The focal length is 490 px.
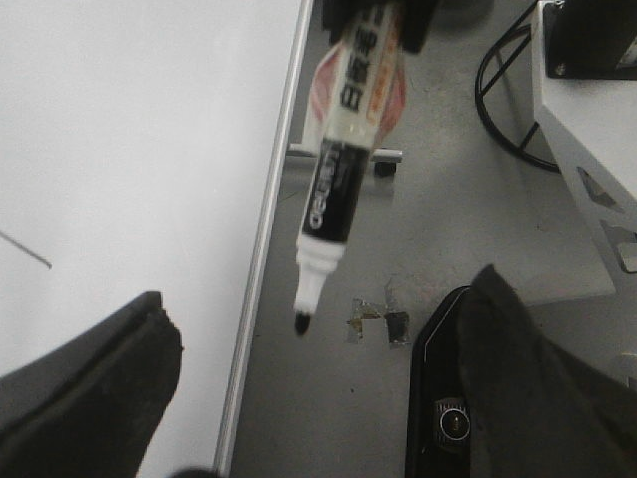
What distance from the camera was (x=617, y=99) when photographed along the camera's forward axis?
420 mm

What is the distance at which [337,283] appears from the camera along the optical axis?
3.838ft

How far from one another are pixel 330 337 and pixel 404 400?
0.20 metres

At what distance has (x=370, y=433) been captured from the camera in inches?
41.07

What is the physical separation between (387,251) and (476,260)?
0.685ft

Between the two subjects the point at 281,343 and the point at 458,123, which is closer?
the point at 281,343

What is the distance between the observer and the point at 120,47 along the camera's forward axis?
14.34 inches

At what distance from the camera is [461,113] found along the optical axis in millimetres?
1321

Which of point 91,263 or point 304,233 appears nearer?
point 304,233

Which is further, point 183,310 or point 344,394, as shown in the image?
point 344,394

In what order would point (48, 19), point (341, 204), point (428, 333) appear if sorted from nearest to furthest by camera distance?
point (341, 204)
point (48, 19)
point (428, 333)

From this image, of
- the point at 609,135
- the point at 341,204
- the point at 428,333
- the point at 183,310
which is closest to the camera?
the point at 341,204

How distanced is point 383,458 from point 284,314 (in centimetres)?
36.5

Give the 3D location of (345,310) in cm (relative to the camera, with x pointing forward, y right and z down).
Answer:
(114.2, 6.2, 16.5)

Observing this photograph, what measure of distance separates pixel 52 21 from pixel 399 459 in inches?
38.29

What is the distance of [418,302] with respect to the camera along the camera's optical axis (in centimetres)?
113.5

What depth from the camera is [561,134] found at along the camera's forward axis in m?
0.43

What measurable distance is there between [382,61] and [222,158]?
1.049 ft

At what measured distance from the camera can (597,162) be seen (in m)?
0.42

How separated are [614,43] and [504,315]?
1.240 ft

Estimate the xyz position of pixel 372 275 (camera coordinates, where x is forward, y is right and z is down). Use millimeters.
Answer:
(1171, 129, 87)

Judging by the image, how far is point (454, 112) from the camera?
1324mm

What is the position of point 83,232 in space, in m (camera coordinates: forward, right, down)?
(0.331, -0.157, -0.005)
